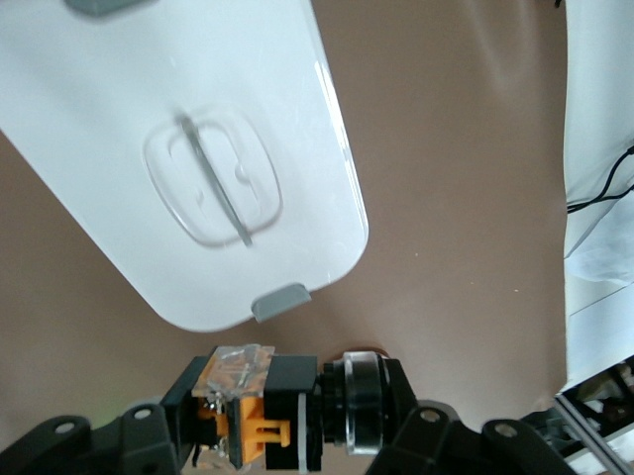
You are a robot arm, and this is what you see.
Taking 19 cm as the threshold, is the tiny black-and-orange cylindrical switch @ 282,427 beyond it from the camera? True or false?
False.

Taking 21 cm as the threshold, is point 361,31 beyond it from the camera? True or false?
True.

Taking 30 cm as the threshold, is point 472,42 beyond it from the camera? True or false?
True.

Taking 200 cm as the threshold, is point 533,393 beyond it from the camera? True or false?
False.

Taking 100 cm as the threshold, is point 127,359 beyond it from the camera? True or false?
False.

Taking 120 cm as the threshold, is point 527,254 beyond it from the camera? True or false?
False.

